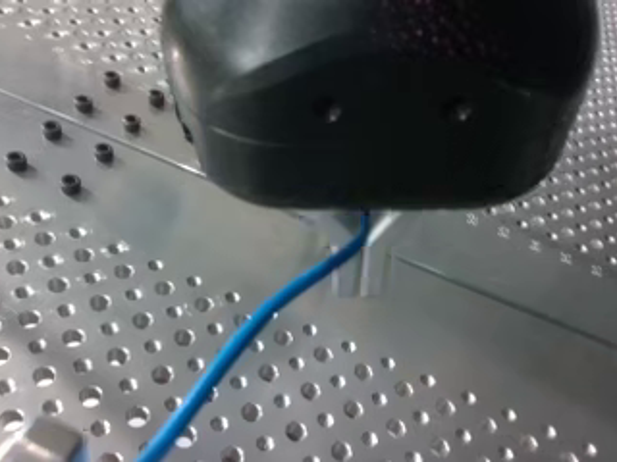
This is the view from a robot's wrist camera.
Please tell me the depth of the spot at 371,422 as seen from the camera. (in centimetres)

It's roughly 25.0 cm from the lens.

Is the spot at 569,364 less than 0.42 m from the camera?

yes

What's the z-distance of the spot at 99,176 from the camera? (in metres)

Estimated at 0.310 m.

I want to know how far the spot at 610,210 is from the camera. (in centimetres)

The spot at 610,210 sits about 40.4 cm away.

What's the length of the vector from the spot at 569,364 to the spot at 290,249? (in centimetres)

About 15.6 cm apart.

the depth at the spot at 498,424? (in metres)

I'd estimate 0.265 m.

